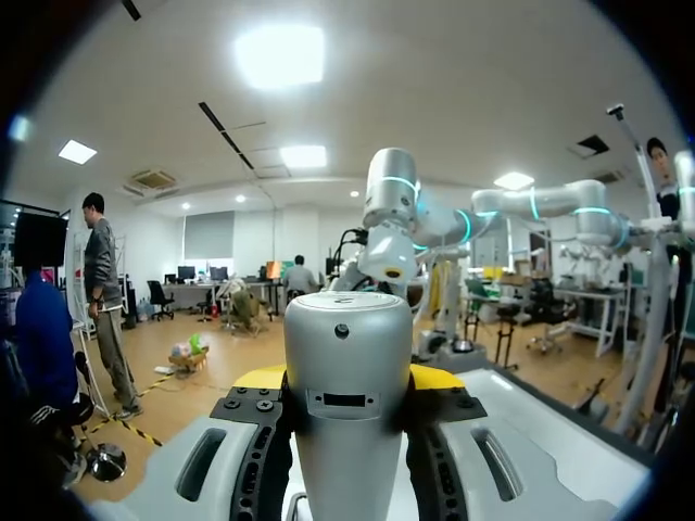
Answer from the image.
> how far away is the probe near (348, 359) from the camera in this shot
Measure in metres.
That's 0.069 m.
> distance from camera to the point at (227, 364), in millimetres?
Close to 2157 mm.
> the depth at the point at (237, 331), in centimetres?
Close to 347.7 cm.
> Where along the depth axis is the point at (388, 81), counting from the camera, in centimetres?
That's 148.0 cm.
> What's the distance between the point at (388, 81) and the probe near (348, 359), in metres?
I get 2.182 m.
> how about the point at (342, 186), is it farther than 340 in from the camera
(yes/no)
no
